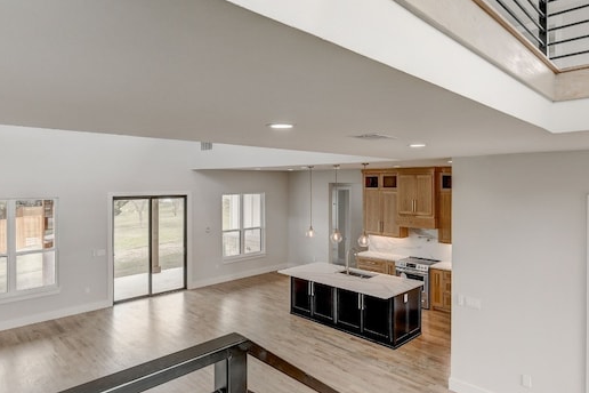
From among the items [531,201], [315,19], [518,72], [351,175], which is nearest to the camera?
[315,19]

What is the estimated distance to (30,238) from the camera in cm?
705

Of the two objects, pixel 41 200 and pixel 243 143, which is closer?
pixel 243 143

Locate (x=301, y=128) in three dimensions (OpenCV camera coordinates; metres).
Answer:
(0.04, -0.39, 2.27)

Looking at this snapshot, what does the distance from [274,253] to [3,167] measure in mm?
6432

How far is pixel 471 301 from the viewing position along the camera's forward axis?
448 cm

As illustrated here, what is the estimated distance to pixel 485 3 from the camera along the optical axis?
152cm

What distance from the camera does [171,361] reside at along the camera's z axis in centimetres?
101

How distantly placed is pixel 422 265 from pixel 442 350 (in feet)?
6.93

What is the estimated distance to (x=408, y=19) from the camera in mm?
1118

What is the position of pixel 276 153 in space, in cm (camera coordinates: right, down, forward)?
(-31, -75, 687)

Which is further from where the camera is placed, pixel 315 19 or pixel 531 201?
pixel 531 201

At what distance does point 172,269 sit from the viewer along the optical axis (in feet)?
30.1

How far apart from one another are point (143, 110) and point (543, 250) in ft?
13.0

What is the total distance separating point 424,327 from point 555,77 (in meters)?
5.40

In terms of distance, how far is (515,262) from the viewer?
13.5 ft

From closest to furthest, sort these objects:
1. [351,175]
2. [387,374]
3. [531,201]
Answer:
[531,201]
[387,374]
[351,175]

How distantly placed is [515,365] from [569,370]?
0.48 metres

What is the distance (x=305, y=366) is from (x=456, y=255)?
2.47 metres

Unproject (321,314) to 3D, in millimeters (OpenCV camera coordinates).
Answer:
(474, 2081, 6984)

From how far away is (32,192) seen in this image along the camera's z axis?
6.97m

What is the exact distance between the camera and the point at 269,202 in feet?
35.2

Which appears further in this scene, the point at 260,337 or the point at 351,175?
the point at 351,175
